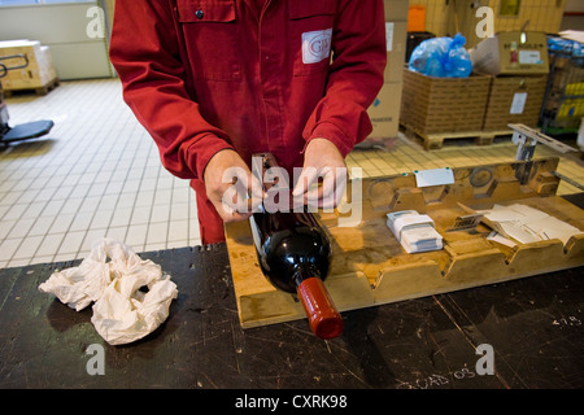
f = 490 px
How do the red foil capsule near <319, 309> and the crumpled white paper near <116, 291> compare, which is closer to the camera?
the red foil capsule
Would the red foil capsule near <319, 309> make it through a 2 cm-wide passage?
no
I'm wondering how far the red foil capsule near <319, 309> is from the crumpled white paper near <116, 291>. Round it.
36 cm
